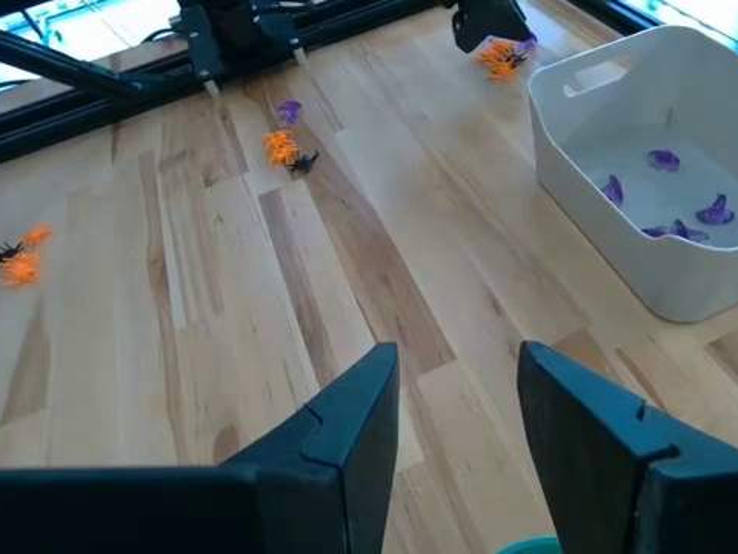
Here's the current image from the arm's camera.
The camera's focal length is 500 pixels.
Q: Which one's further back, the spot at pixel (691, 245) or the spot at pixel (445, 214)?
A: Of the spot at pixel (691, 245) and the spot at pixel (445, 214), the more remote from the camera is the spot at pixel (445, 214).
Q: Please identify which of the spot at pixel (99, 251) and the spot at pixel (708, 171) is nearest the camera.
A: Of the spot at pixel (99, 251) and the spot at pixel (708, 171), the one in front from the camera's view is the spot at pixel (708, 171).
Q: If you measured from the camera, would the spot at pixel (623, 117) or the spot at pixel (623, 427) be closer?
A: Of the spot at pixel (623, 427) and the spot at pixel (623, 117), the one nearer the lens is the spot at pixel (623, 427).
